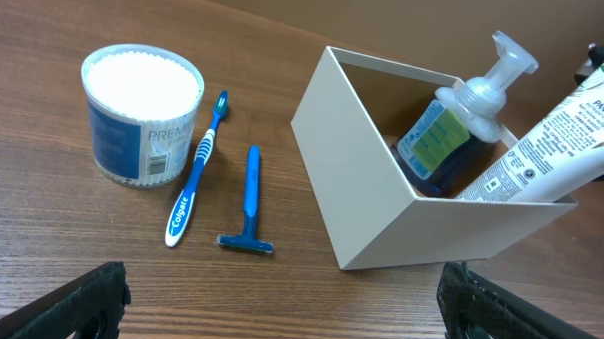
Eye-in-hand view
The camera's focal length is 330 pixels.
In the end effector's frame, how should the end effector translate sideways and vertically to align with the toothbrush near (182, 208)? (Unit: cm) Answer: In the gripper's own frame, pointing the fingers straight at the toothbrush near (182, 208) calls for a shift of 7.7 cm left and 6.7 cm down.
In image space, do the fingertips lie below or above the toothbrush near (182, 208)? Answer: In the picture, the fingertips are below the toothbrush near (182, 208).
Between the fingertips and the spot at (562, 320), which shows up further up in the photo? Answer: In the photo, the fingertips appear further up.
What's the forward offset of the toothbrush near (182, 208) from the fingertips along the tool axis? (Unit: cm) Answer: Ignoring sideways offset, the toothbrush near (182, 208) is ahead of the fingertips along the tool axis by 13.6 cm.
